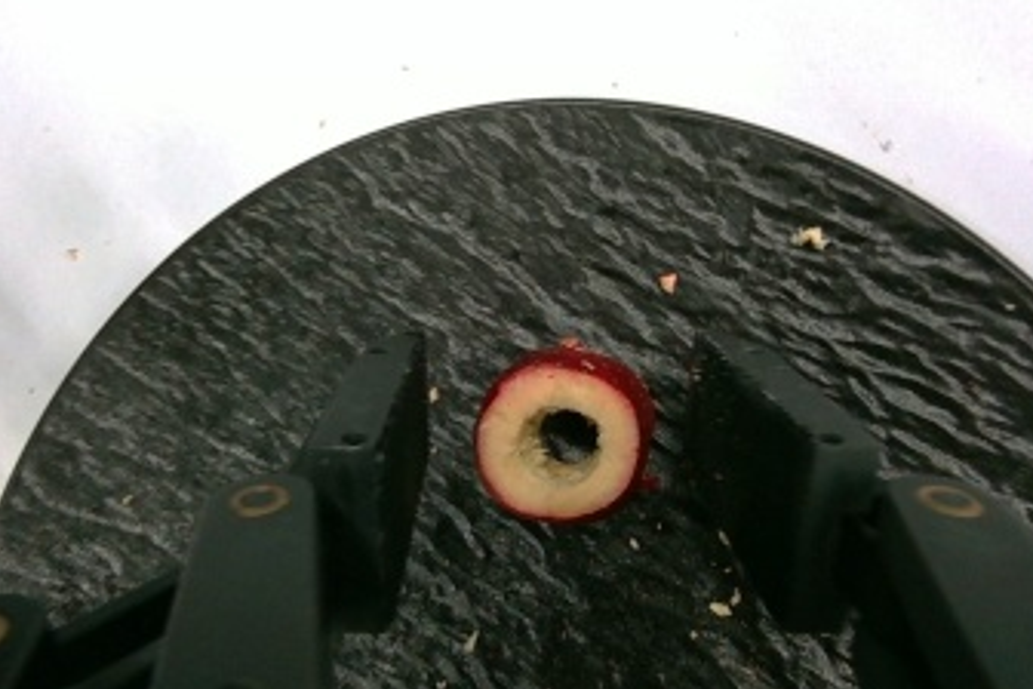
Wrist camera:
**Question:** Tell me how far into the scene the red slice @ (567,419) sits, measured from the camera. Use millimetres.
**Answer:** The red slice @ (567,419) sits about 112 millimetres away.

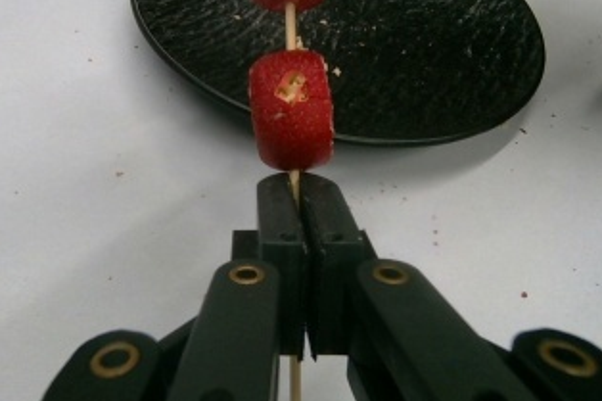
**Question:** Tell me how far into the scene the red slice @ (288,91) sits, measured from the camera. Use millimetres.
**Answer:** The red slice @ (288,91) sits about 86 millimetres away.

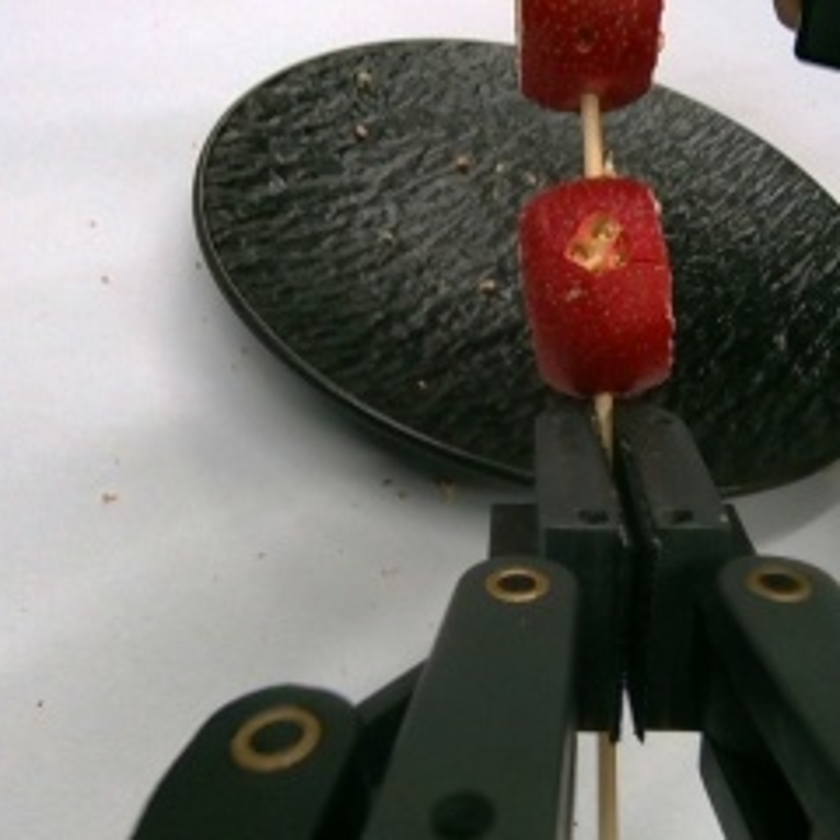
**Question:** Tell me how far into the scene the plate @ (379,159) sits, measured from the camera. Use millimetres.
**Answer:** The plate @ (379,159) sits about 239 millimetres away.

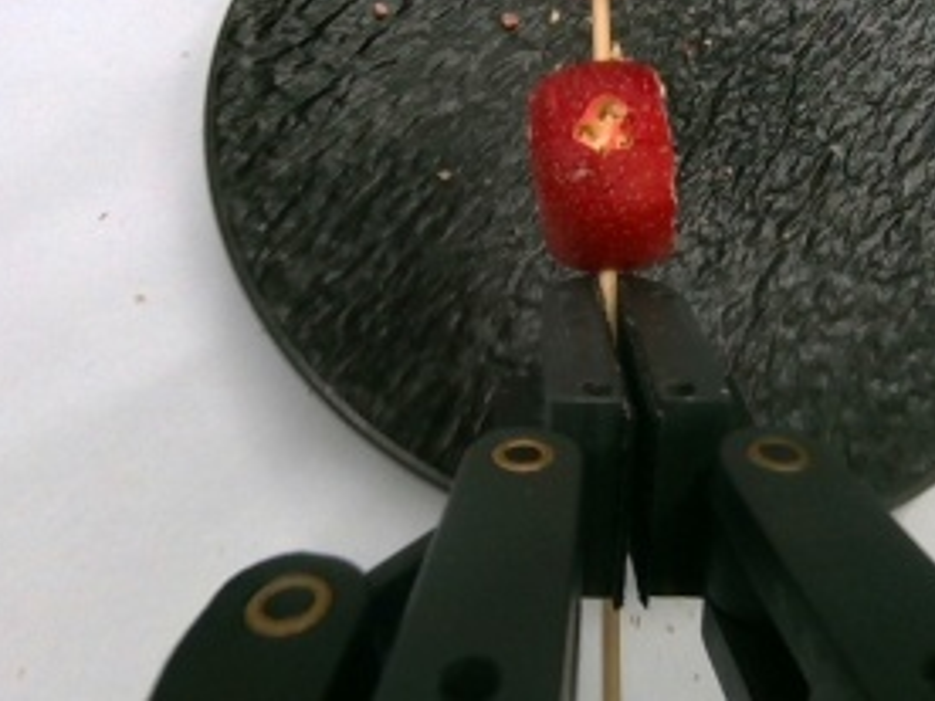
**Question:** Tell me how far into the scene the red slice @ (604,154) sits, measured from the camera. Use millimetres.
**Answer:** The red slice @ (604,154) sits about 89 millimetres away.

